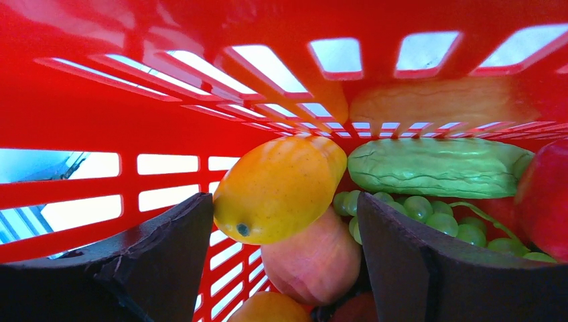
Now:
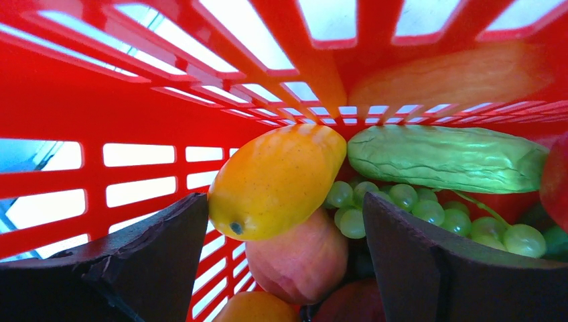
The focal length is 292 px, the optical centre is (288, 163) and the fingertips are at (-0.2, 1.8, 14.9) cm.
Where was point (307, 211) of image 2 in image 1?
[313, 217]
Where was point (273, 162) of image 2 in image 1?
[283, 167]
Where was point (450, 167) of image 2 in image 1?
[450, 175]
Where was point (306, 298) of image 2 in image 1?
[317, 299]
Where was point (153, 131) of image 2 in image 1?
[181, 143]
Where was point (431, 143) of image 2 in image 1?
[431, 153]
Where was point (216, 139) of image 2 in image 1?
[237, 150]
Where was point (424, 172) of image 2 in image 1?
[425, 181]
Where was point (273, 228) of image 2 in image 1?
[280, 232]
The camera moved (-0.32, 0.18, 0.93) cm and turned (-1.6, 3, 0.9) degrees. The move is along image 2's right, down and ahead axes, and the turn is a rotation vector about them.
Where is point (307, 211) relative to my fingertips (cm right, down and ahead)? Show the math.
Same point in image 1: (313, 217)
Lens distortion: small
With the camera's turn undone = (313, 217) rotated by (1.6, -3, -0.9) degrees = (298, 208)
Shift in x = 298 - 307 = -9 px, too small to triangulate
Depth ≈ 14.8 cm
Right of the camera = (x - centre x) × depth / focal length = (307 - 288) × 14.8 / 292 = 1.0 cm
Down from the camera = (y - centre y) × depth / focal length = (211 - 163) × 14.8 / 292 = 2.4 cm
From the fingertips = (right, down, depth) - fingertips = (1.0, 2.4, 14.8) - (-0.2, 1.8, 14.9) = (1.2, 0.6, -0.1) cm
Between the fingers? yes
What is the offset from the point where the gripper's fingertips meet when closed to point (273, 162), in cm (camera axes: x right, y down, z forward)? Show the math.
Same point in image 1: (283, 167)
Lens distortion: small
With the camera's turn undone = (283, 167) rotated by (1.6, -3, -0.9) degrees = (268, 159)
Shift in x = 268 - 273 = -5 px, too small to triangulate
Depth ≈ 14.1 cm
Right of the camera = (x - centre x) × depth / focal length = (273 - 288) × 14.1 / 292 = -0.7 cm
Down from the camera = (y - centre y) × depth / focal length = (162 - 163) × 14.1 / 292 = 0.0 cm
From the fingertips = (right, down, depth) - fingertips = (-0.7, 0.0, 14.1) - (-0.2, 1.8, 14.9) = (-0.5, -1.8, -0.8) cm
Between the fingers? no
